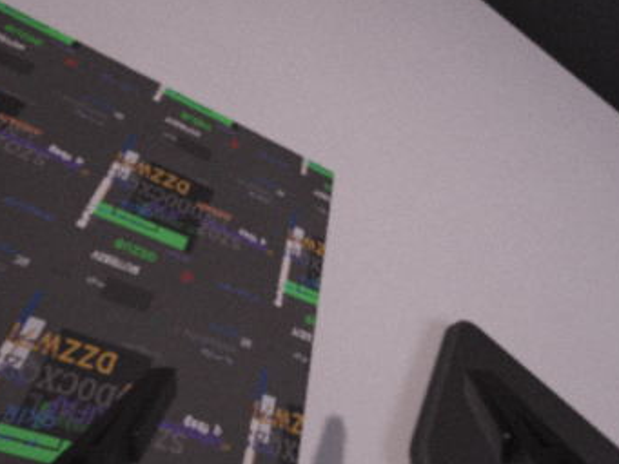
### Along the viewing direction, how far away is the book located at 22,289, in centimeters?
I'd say 13 cm.

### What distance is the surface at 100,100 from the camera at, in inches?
7 in, roughly.

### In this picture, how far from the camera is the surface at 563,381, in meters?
Maybe 0.24 m.

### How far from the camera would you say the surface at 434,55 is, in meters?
The surface at 434,55 sits about 0.39 m away.

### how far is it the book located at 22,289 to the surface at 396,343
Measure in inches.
~5 in

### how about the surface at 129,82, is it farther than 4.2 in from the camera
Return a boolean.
True

